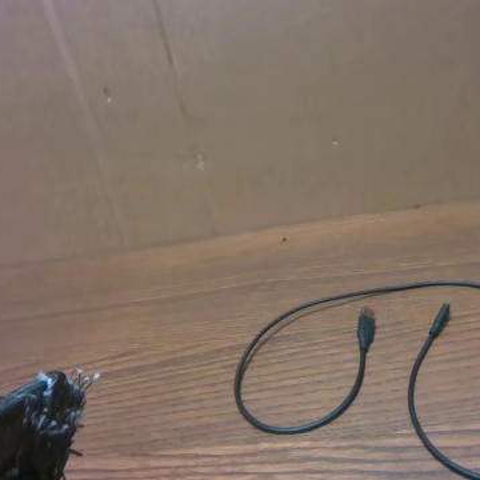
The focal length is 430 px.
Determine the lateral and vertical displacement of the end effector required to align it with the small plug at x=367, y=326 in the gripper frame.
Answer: The gripper should go 6.3 centimetres right and 16.6 centimetres down.
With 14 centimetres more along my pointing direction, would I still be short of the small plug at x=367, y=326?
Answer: yes
